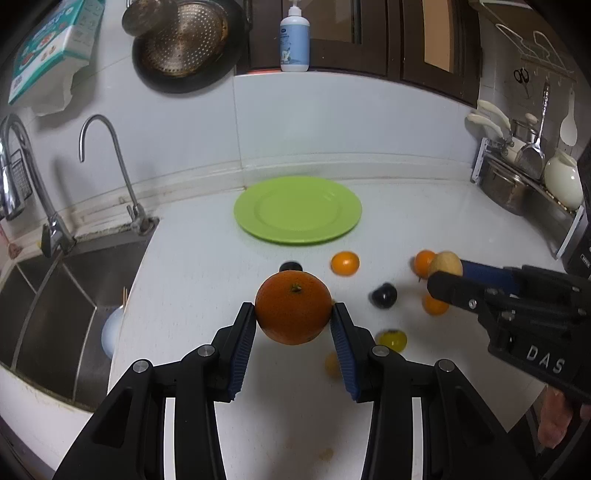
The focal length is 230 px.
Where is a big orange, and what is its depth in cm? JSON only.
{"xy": [292, 302], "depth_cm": 10.4}
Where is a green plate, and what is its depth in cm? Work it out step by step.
Pixel: (300, 211)
Edge pixels: (233, 210), (361, 210)
Size in the image = 361 - 233 = 128 px
Actual size ≈ 21.7 cm
Distance = focal length · actual size / size in the image = 230 · 21.7 / 128 = 39.0 cm
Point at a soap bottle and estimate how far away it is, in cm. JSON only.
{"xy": [296, 55], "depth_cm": 32.5}
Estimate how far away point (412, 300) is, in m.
0.25
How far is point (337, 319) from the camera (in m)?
0.10
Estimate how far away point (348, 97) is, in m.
0.39
